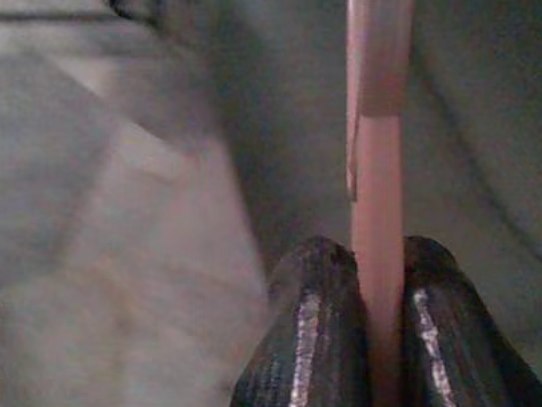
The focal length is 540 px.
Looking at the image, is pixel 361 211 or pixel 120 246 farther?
pixel 120 246

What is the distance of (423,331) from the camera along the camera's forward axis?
64 millimetres

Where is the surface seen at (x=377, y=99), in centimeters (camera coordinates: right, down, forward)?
(1.6, -1.5, 7.9)

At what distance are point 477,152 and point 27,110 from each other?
73.2cm

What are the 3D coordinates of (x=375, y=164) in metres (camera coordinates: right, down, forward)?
(0.016, -0.006, 0.078)

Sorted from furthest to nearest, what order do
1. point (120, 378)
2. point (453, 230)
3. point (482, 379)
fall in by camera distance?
point (120, 378), point (453, 230), point (482, 379)

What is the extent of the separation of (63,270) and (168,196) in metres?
0.187

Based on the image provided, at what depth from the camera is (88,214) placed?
2.744 feet

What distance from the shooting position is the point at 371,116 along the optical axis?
3.17 inches

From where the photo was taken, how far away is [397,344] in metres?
0.070

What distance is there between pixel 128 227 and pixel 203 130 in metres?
0.220

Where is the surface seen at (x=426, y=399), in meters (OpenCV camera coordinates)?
(0.018, 0.023, 0.060)

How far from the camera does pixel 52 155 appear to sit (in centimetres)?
87.5

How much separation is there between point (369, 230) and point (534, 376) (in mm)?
29

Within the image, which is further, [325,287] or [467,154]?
[467,154]

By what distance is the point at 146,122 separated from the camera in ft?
3.056

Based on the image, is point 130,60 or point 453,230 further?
point 130,60

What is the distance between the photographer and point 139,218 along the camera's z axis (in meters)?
0.839

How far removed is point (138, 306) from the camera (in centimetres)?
76.6

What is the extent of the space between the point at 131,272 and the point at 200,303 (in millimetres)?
111

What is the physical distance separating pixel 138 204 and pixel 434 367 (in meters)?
0.821

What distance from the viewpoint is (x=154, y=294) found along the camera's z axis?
2.554 feet

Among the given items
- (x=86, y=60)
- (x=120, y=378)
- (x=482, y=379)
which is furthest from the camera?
(x=86, y=60)
